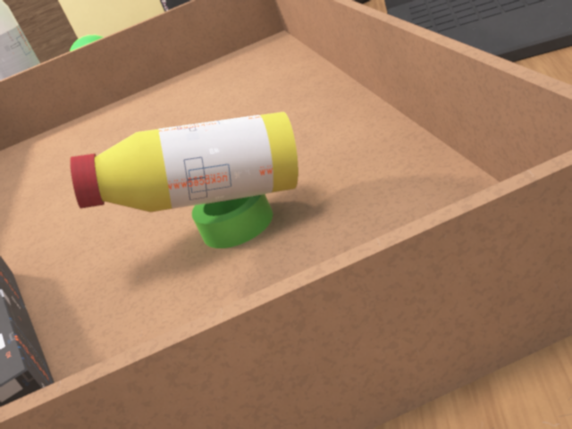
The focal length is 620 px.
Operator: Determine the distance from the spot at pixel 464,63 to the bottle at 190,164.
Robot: Approx. 0.154 m.
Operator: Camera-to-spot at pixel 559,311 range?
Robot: Approx. 0.235 m.
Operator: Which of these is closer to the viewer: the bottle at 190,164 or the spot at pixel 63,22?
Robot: The bottle at 190,164.
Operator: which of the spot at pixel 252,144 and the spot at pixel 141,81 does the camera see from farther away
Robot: The spot at pixel 141,81.
